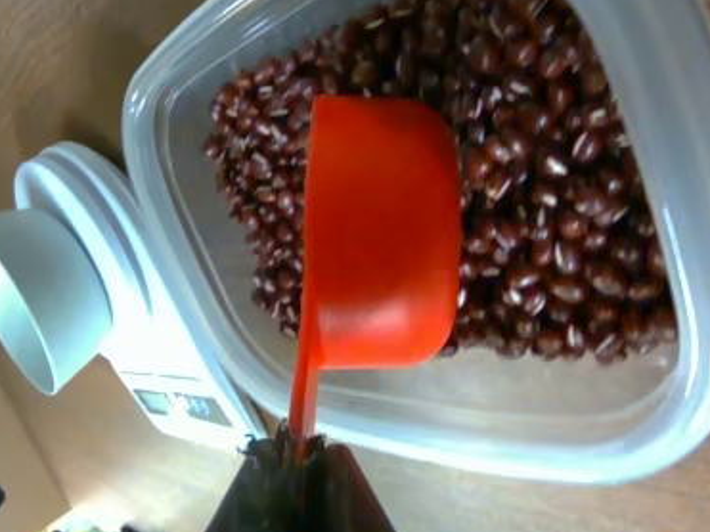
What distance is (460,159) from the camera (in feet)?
0.46

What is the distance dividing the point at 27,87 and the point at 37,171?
9.3 cm

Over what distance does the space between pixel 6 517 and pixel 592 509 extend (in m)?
1.14

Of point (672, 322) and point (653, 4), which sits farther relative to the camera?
point (672, 322)

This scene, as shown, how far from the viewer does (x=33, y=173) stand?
358 mm

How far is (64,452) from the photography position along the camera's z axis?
35.94 inches

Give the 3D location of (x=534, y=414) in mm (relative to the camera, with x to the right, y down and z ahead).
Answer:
(39, 32, 139)

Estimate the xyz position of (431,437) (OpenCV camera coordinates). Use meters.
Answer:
(0.018, 0.041, 0.152)

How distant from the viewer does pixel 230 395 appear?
1.200 feet

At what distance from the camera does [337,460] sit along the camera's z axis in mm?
86

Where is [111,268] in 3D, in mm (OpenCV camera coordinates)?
(-138, 2, 343)

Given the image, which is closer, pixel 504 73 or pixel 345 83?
pixel 504 73

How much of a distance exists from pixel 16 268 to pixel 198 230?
17.6 centimetres

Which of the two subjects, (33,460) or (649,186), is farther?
(33,460)

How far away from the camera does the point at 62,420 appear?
2.646 feet

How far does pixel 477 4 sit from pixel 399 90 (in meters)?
0.03

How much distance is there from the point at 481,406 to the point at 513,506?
5.21 inches

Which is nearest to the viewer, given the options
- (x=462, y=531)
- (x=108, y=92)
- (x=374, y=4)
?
(x=374, y=4)

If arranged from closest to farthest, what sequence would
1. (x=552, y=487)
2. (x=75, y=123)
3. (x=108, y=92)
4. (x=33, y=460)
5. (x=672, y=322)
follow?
(x=672, y=322), (x=552, y=487), (x=108, y=92), (x=75, y=123), (x=33, y=460)

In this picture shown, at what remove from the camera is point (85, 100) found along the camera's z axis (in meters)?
0.36

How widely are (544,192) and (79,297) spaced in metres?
0.29

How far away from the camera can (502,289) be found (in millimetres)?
148

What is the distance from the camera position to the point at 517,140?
13.1 centimetres
